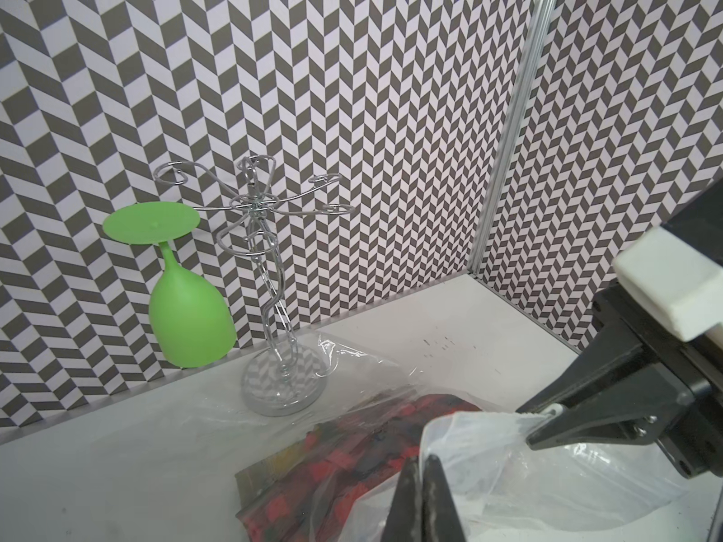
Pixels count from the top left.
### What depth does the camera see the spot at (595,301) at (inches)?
6.8 in

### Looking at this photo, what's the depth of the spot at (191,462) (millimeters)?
463 mm

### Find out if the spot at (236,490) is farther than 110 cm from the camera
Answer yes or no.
no

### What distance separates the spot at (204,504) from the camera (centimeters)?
42.0 cm

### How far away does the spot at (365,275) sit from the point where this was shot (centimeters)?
73.1 cm

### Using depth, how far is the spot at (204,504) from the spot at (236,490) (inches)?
1.5 in

